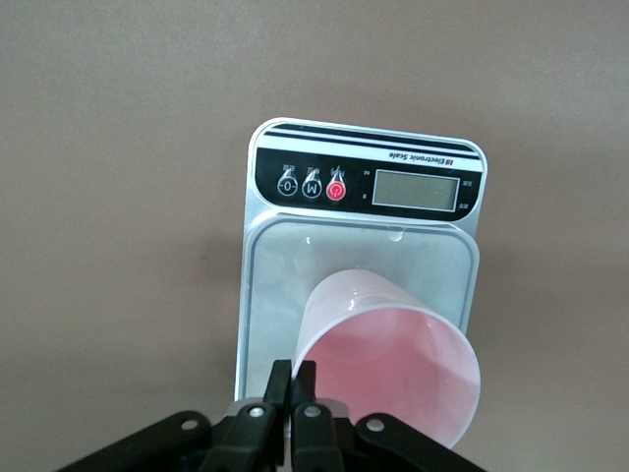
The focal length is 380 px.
Let me know the depth of the scale @ x=285, y=261. Tell me briefly.
About 8.8 inches.

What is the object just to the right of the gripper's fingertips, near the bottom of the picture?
A pale pink cup

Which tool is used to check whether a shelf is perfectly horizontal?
A spirit level

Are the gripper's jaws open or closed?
The gripper's jaws are closed or very nearly closed.

What's the 3D distance point x=267, y=195 to the cup @ x=393, y=369? Answer in a sentence.
They're about 4.8 inches apart.

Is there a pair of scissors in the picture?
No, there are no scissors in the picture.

Which one is more in the foreground, the cup @ x=393, y=369 or point x=458, y=418? Answer in a sentence.
Point x=458, y=418 is closer to the camera.

